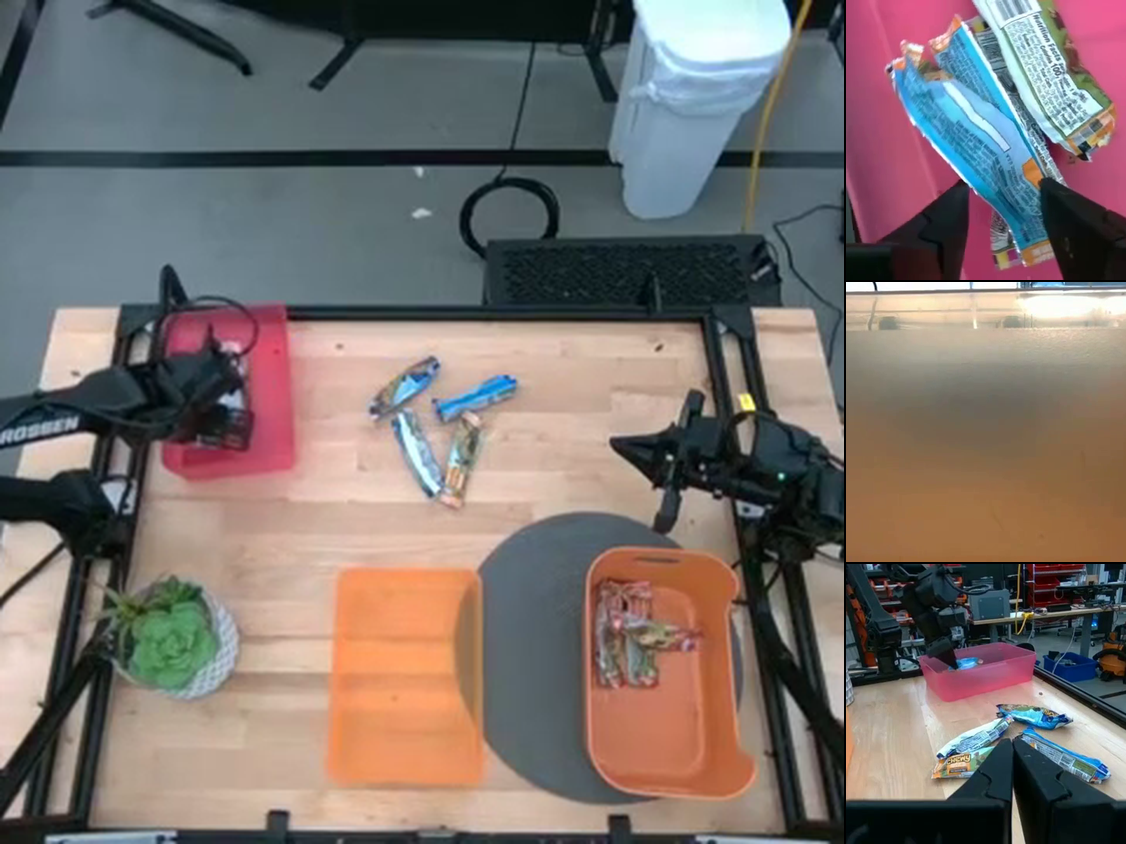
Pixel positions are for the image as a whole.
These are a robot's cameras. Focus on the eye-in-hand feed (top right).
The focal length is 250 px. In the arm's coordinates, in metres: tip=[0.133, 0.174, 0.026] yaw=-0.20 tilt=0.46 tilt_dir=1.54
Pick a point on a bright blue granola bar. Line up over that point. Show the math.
Bright blue granola bar: at (962, 117)
Spot straight below the gripper: (1002, 186)
Offset right in the picture ≈ -0.016 m
Offset up in the picture ≈ 0.029 m
Picture right, in the arm's axes = (cos(yaw), sin(yaw)) = (cos(-0.20), sin(-0.20)) = (0.980, -0.199)
Picture up, in the arm's axes = (-sin(yaw), cos(yaw)) = (0.199, 0.980)
Move = offset right * picture right + offset up * picture up = -0.016 * (0.980, -0.199) + 0.029 * (0.199, 0.980) = (-0.010, 0.032) m
Target = tip + move = (0.133, 0.174) + (-0.010, 0.032) = (0.123, 0.206) m
Length of the move = sqrt((-0.010)^2 + 0.032^2) = 0.034 m
Already lined up (within 0.02 m)? 0.034 >= 0.02, so no
